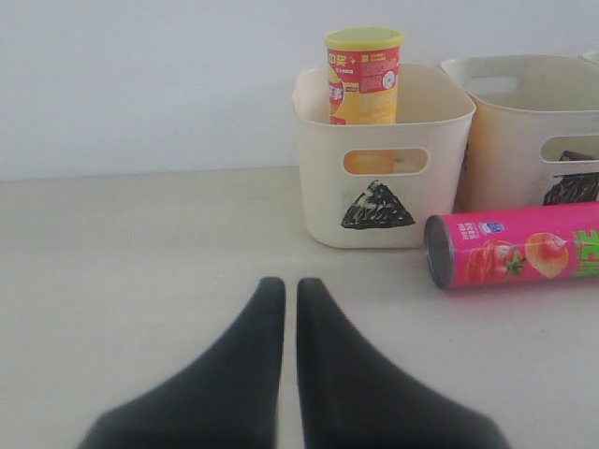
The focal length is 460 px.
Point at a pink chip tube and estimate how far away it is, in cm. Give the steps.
Position in the image: (515, 247)
Endpoints: (510, 209), (517, 283)
Size in pixels = √((517 − 510)² + (283 − 209)²) = 74 px
Actual size ≈ 6.4 cm
Distance from the camera = focal length × actual size / size in pixels = 460 × 6.4 / 74 = 39.8 cm
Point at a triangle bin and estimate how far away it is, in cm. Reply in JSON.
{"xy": [318, 201], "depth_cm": 46.9}
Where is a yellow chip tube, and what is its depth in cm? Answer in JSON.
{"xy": [363, 75], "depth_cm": 40.3}
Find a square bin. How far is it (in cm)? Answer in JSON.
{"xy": [501, 151], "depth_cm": 45.5}
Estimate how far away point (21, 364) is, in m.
0.372
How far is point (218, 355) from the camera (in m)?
0.077
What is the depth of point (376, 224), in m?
0.468
